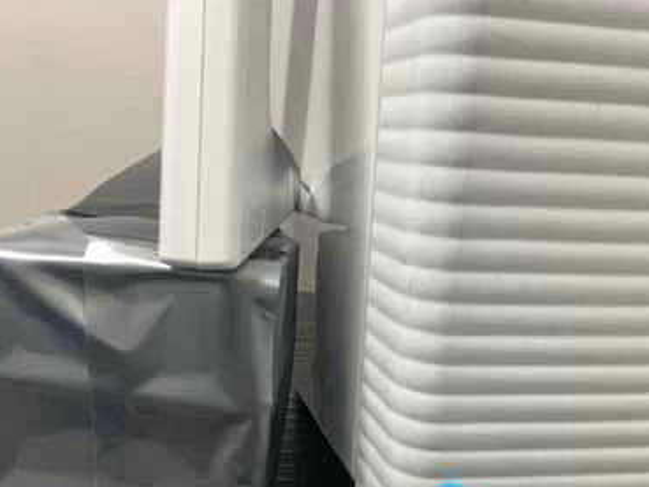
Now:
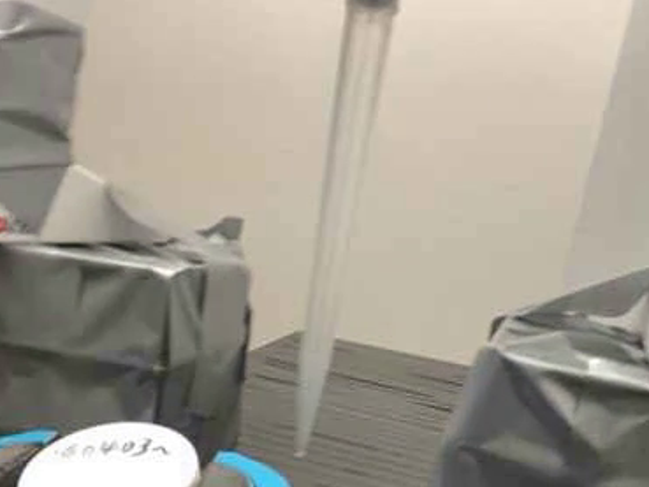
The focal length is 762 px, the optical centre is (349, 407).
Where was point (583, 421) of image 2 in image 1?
[95, 319]
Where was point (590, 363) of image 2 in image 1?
[89, 247]
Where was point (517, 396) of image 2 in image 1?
[11, 301]
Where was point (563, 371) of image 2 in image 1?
[53, 262]
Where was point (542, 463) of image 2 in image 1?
[67, 377]
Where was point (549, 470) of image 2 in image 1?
[77, 384]
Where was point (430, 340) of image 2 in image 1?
hidden
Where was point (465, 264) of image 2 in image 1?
hidden
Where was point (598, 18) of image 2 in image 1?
out of view
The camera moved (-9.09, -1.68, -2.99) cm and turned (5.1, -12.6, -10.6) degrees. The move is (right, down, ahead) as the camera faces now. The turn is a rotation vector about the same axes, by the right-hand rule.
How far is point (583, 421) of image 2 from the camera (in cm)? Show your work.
Match in image 1: (95, 319)
Lens distortion: small
Corrected for the turn = (95, 319) rotated by (-5.1, 12.6, 10.6) degrees = (285, 362)
Disparity in x = 285 - 583 = -298 px
Pixels from centre = 285 - 349 = -64 px
Depth = (focal length × move right - pixels from centre × move ahead) / disparity = (762 × (-9.09) - (-64) × (-2.99)) / (-298) = (-6926.58 - 191.36) / (-298) = -7117.94 / (-298) = 23.9 cm
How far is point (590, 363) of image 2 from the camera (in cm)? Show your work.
Match in image 1: (89, 247)
Lens distortion: small
Corrected for the turn = (89, 247) rotated by (-5.1, 12.6, 10.6) degrees = (293, 295)
Disparity in x = 293 - 590 = -297 px
Pixels from centre = 293 - 349 = -56 px
Depth = (focal length × move right - pixels from centre × move ahead) / disparity = (762 × (-9.09) - (-56) × (-2.99)) / (-297) = (-6926.58 - 167.44) / (-297) = -7094.02 / (-297) = 23.9 cm
